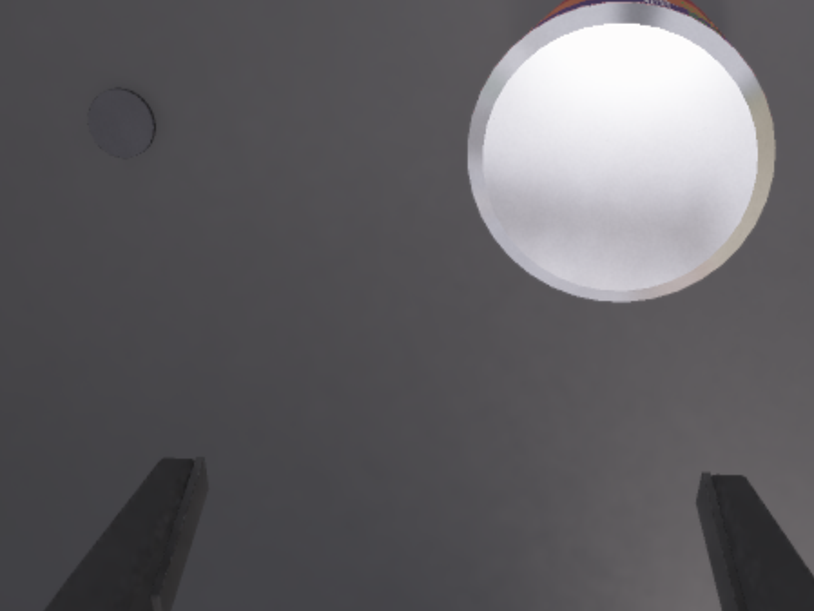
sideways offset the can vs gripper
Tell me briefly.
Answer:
Roughly 3.4 cm right.
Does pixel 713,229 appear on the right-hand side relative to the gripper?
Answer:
yes
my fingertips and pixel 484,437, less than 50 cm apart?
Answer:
yes
